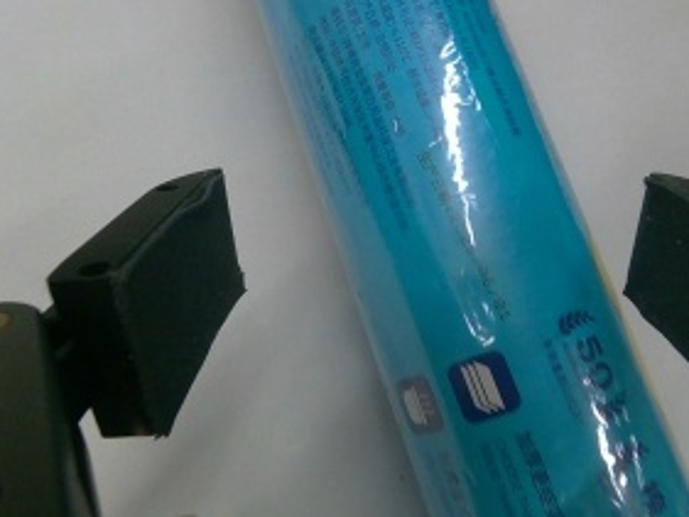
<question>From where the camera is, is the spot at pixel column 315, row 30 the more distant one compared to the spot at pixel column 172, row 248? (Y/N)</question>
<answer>Y</answer>
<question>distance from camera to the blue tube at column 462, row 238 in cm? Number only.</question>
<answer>10.3</answer>
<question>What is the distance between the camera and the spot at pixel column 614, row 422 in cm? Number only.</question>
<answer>9.6</answer>
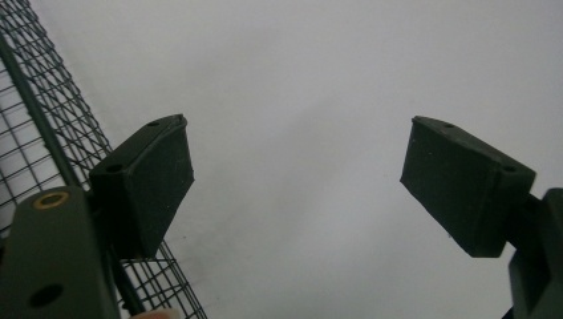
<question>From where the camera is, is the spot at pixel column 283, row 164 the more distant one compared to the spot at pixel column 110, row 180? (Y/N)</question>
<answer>Y</answer>
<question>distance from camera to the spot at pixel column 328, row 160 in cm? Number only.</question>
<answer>17.6</answer>
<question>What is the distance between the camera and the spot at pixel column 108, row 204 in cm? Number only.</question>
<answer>7.0</answer>
